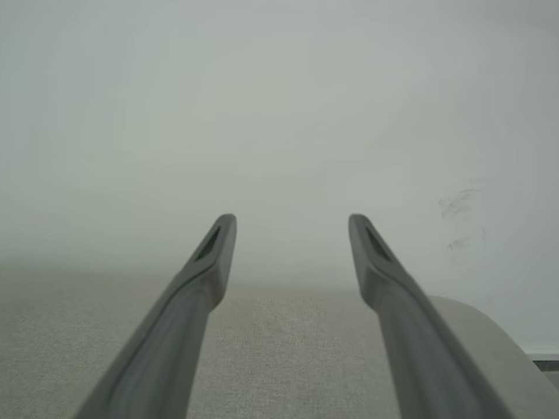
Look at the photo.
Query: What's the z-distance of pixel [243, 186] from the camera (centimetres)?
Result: 60.3 centimetres, roughly.
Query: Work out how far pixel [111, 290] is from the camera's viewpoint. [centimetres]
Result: 45.6 centimetres or so.
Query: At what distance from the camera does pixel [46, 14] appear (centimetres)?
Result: Roughly 51.8 centimetres from the viewpoint.
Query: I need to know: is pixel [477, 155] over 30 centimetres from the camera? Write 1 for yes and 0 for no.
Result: 1
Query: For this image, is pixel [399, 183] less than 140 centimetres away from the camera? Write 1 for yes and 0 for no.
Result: 1
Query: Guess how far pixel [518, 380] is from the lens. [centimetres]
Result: It's roughly 31.9 centimetres from the lens.
